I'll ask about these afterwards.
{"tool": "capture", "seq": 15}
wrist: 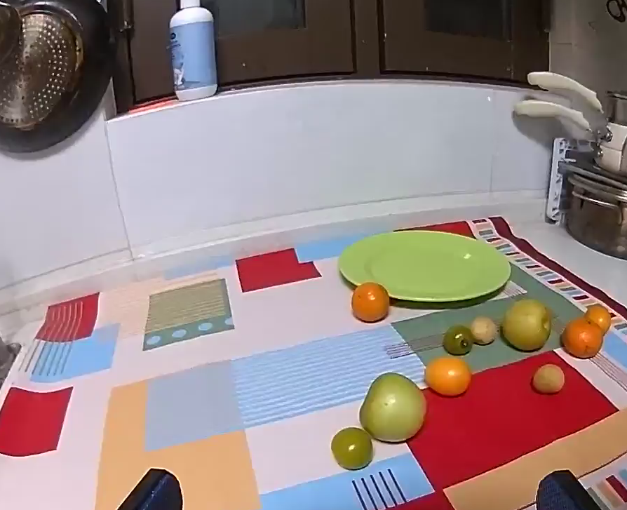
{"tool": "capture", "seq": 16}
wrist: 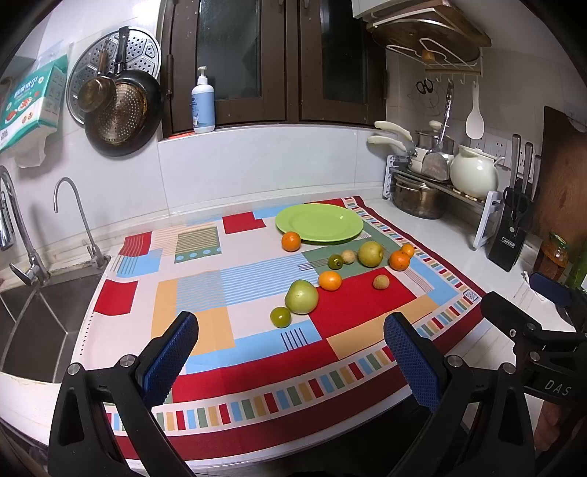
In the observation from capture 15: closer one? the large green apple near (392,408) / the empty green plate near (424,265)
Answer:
The large green apple
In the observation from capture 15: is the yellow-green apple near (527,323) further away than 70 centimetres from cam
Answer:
No
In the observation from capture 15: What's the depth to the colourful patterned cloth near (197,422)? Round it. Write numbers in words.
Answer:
Thirty-three centimetres
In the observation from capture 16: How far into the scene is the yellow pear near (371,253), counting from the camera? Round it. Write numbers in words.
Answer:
Forty centimetres
